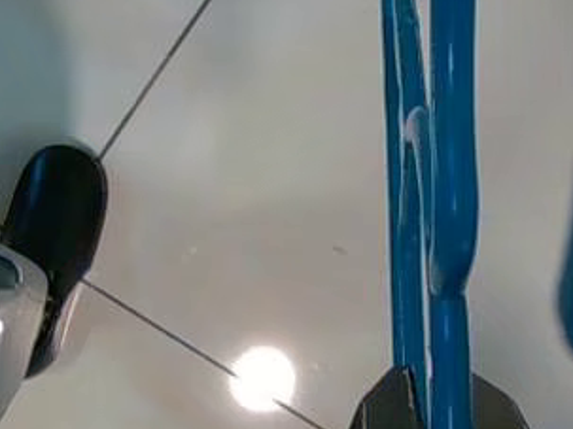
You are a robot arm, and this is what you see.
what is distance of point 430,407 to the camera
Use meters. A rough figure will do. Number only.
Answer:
0.07
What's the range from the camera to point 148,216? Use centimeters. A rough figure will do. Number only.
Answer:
64
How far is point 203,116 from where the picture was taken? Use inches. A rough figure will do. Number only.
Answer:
25
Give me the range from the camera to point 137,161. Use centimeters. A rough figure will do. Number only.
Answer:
64
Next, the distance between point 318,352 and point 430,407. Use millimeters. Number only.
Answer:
583
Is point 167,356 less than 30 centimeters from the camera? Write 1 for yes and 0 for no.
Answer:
0
